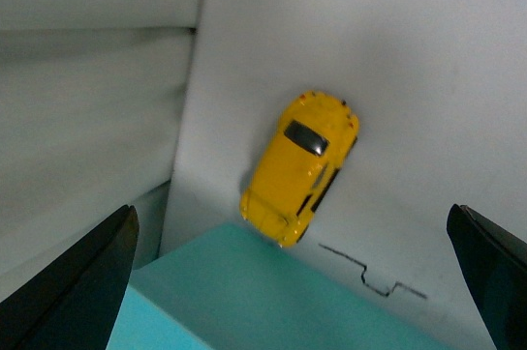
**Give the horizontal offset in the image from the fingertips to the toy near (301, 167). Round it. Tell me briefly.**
2 cm to the right.

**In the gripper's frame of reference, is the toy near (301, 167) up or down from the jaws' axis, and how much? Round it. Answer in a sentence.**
Shift 6 cm down.

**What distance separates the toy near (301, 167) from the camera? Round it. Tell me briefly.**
About 21 cm from the camera.

